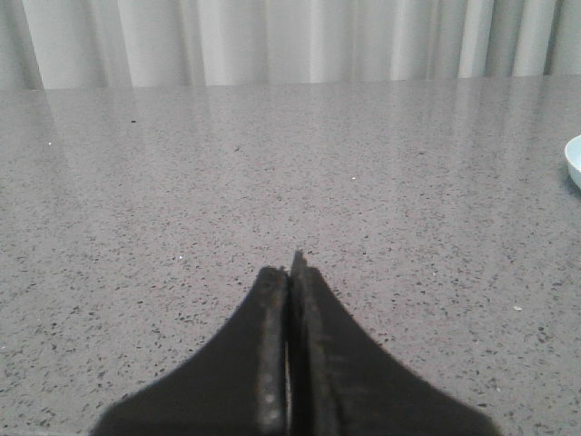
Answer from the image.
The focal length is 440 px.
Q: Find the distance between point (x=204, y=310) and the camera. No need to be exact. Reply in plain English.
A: The distance from the camera to point (x=204, y=310) is 0.23 metres.
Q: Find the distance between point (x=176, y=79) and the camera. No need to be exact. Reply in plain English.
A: The distance from the camera to point (x=176, y=79) is 0.77 metres.
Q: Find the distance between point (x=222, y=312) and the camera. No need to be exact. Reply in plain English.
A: The distance from the camera to point (x=222, y=312) is 0.23 metres.
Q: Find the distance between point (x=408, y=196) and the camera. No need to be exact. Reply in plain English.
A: The distance from the camera to point (x=408, y=196) is 0.34 metres.
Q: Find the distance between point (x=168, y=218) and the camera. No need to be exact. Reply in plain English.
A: The distance from the camera to point (x=168, y=218) is 0.32 metres.
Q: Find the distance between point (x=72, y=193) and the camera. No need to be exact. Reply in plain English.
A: The distance from the camera to point (x=72, y=193) is 0.37 metres.
